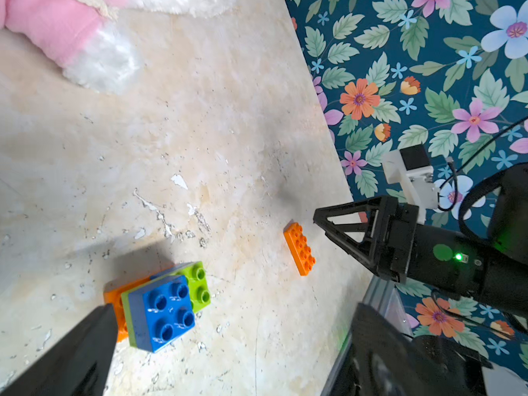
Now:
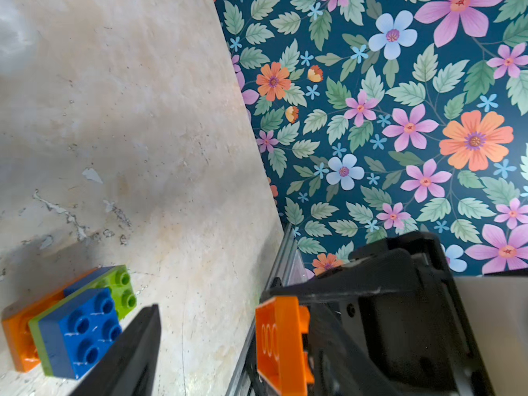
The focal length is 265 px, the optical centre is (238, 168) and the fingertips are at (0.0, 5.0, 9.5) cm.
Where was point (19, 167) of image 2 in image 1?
[125, 169]
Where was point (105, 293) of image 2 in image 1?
[180, 281]
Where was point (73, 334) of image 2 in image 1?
[153, 310]
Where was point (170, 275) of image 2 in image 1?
[245, 286]
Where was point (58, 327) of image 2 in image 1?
[142, 300]
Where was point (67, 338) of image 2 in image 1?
[148, 314]
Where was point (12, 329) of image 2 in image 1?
[110, 302]
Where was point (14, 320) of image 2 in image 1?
[112, 293]
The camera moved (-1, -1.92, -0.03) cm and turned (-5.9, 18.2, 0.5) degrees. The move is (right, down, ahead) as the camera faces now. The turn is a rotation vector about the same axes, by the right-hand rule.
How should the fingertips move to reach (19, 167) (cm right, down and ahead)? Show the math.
In image 1: (125, 169)
Lens distortion: small
Corrected for the turn = (125, 169) rotated by (5.9, -18.2, -0.5) degrees = (4, 140)
Parallax in y = 140 − 167 = -27 px
Pixels from centre = 140 − 168 = -28 px
Depth = (focal length × move down − pixels from centre × move ahead) ÷ parallax = (265 × (-1.92) − (-28) × (-0.03)) ÷ (-27) = (-508.8 − 0.84) ÷ (-27) = -509.64 ÷ (-27) = 18.9 cm
Right of the camera = (x − centre x) × depth ÷ focal length = (19 − 238) × 18.9 ÷ 265 = -15.6 cm
Down from the camera = (y − centre y) × depth ÷ focal length = (167 − 168) × 18.9 ÷ 265 = -0.1 cm
Offset = (right, down, depth) − fingertips = (-15.6, -0.1, 18.9) − (0.0, 5.0, 9.5) = (-15.6, -5.1, 9.4) cm
Between the fingers? no
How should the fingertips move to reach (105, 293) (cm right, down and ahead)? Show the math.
In image 1: (180, 281)
Lens distortion: small
Corrected for the turn = (180, 281) rotated by (5.9, -18.2, -0.5) degrees = (87, 263)
Parallax in y = 263 − 293 = -30 px
Pixels from centre = 263 − 168 = 95 px
Depth = (focal length × move down − pixels from centre × move ahead) ÷ parallax = (265 × (-1.92) − 95 × (-0.03)) ÷ (-30) = (-508.8 − (-2.85)) ÷ (-30) = -505.95 ÷ (-30) = 16.9 cm
Right of the camera ≈ -8.5 cm
Down from the camera ≈ 7.5 cm
Offset = (right, down, depth) − fingertips = (-8.5, 7.5, 16.9) − (0.0, 5.0, 9.5) = (-8.5, 2.5, 7.4) cm
Between the fingers? no
